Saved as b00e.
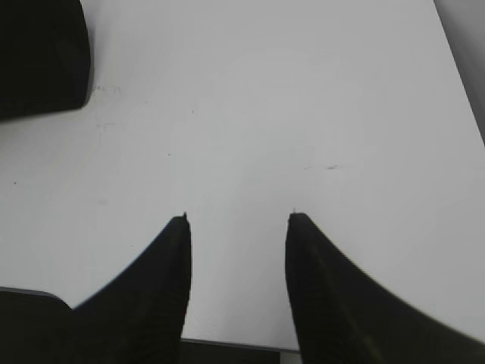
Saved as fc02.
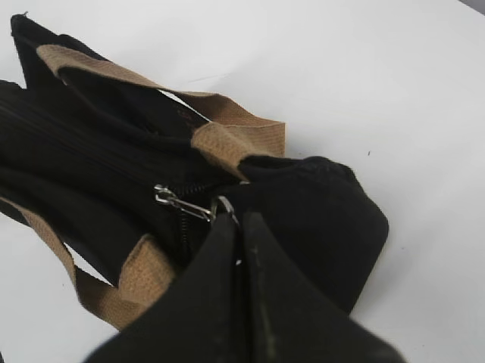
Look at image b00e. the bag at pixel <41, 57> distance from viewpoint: 14 inches
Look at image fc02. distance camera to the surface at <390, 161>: 12 inches
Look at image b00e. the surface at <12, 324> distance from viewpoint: 12 inches
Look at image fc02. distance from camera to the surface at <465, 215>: 11 inches
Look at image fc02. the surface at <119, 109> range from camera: 9 inches
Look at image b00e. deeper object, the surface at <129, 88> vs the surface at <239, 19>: the surface at <239, 19>
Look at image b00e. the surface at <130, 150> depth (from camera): 15 inches
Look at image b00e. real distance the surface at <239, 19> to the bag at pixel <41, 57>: 10 inches
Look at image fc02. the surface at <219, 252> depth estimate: 4 inches
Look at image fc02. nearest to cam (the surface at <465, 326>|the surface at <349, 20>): the surface at <465, 326>
